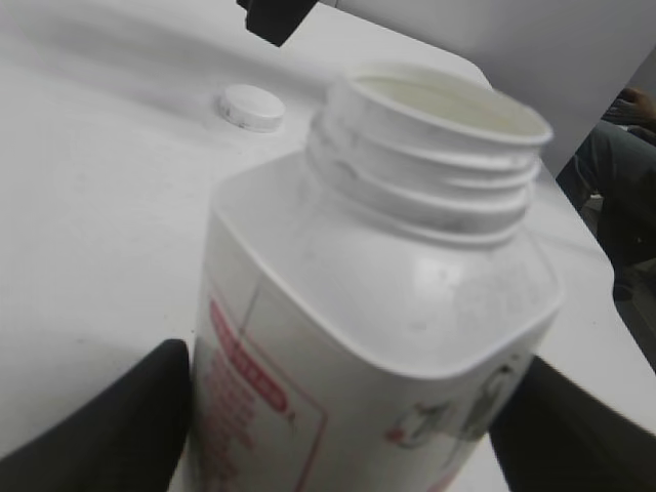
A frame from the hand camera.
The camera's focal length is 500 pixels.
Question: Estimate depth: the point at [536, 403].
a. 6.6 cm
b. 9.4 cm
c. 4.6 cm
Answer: b

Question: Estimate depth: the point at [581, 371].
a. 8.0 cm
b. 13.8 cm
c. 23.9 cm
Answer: c

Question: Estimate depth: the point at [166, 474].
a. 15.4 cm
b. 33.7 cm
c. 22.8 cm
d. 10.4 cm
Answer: d

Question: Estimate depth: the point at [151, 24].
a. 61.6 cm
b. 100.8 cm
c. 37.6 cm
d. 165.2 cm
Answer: c

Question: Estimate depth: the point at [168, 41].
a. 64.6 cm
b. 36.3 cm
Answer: b

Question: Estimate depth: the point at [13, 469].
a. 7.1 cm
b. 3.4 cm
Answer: a

